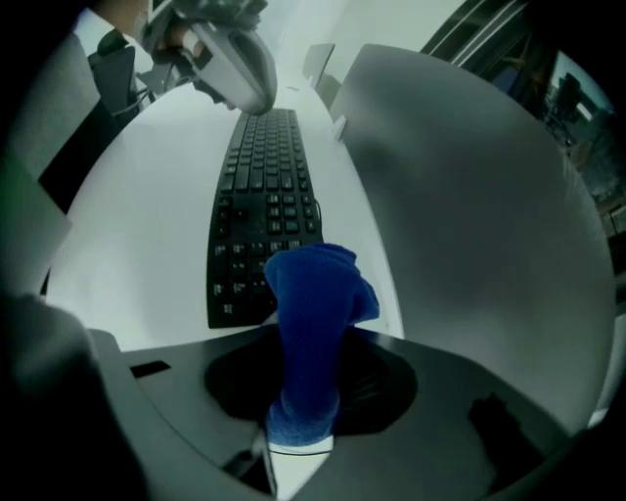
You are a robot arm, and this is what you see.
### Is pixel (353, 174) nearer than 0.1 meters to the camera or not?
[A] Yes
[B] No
[B] No

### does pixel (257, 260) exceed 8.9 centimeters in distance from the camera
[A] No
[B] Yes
[B] Yes

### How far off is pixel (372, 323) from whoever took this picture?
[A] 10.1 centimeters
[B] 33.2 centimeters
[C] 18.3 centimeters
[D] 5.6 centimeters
[C] 18.3 centimeters

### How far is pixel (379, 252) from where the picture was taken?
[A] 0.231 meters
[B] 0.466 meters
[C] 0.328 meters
[A] 0.231 meters

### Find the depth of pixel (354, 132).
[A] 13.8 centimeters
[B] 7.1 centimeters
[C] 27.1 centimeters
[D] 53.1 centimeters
[C] 27.1 centimeters

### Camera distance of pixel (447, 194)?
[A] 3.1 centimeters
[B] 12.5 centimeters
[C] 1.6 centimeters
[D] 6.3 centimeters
[B] 12.5 centimeters

